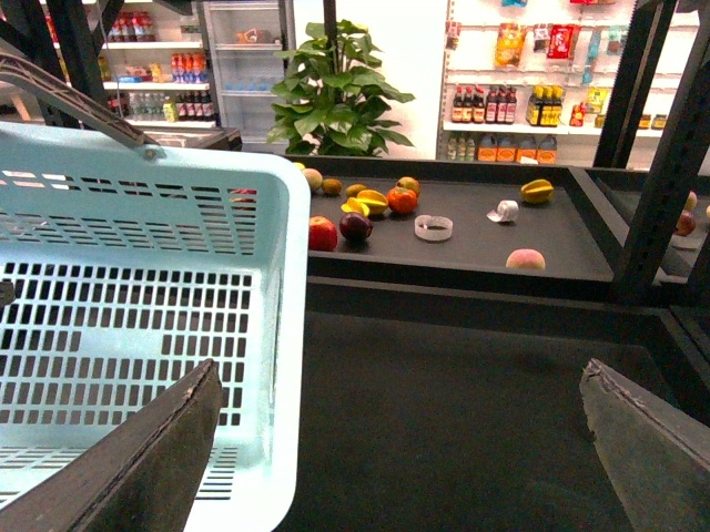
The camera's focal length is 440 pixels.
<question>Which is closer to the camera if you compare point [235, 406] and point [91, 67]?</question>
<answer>The closer one is point [235, 406].</answer>
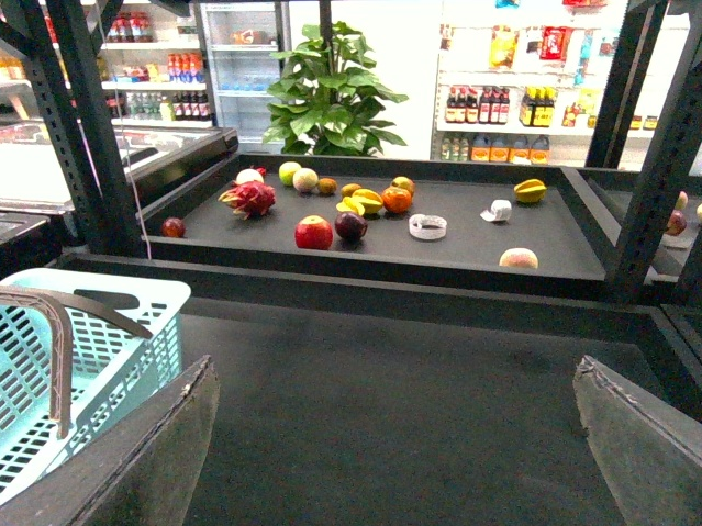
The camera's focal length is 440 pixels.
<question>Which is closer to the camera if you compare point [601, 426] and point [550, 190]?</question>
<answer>The closer one is point [601, 426].</answer>
